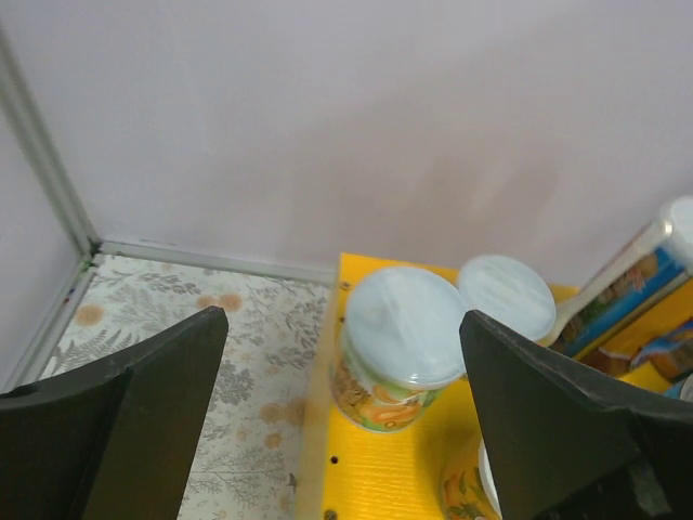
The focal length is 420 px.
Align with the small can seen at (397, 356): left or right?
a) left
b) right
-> b
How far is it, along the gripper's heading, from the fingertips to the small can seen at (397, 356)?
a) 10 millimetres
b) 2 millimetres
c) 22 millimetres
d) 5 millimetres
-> c
